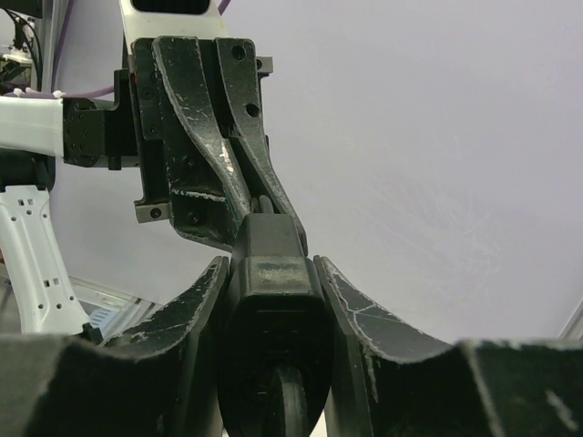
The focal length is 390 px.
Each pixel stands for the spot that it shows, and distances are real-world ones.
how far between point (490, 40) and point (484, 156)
Around 17.3 cm.

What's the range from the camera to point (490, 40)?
It's 59.4 cm away.

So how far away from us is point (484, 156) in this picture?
Looks like 64.5 cm.

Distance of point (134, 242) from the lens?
It's about 74.2 cm away.

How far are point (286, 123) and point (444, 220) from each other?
I get 31.7 cm.

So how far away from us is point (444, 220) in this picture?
Maybe 68.4 cm.

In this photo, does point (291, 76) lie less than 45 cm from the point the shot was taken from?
No

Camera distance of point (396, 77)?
Around 61.8 cm.

